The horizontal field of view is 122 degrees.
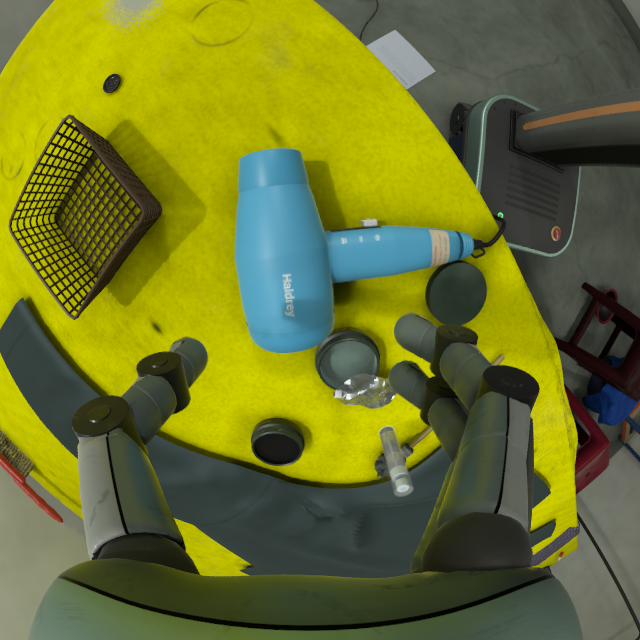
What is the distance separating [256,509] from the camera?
0.369m

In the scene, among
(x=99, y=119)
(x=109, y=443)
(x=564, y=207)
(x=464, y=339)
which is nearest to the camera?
(x=109, y=443)

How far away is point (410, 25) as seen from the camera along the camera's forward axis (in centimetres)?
65.9

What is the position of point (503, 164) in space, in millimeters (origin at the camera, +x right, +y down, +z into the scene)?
(500, -424, 639)

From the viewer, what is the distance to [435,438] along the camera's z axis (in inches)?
14.05

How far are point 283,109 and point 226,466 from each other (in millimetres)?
406

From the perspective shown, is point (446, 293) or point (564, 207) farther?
point (564, 207)

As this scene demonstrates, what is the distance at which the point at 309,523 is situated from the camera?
37.9 centimetres

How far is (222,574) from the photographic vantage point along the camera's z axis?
54.3 cm

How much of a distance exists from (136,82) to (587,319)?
1590 mm

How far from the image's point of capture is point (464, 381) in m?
0.082

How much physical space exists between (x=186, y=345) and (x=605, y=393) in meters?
1.887

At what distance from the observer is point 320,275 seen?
0.697 feet

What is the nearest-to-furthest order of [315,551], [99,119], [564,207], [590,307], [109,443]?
1. [109,443]
2. [99,119]
3. [315,551]
4. [564,207]
5. [590,307]

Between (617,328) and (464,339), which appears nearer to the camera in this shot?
(464,339)

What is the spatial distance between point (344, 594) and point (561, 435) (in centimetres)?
58.0

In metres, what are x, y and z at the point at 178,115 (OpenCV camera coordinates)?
(-0.130, -0.188, 0.211)

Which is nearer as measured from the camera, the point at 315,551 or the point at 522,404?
the point at 522,404

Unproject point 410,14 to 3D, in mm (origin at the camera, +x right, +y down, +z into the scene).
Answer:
(322, -1086, 638)

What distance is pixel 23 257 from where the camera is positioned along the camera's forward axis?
247mm

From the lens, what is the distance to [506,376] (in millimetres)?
71

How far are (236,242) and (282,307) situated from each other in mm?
59

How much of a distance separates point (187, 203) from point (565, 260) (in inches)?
55.68
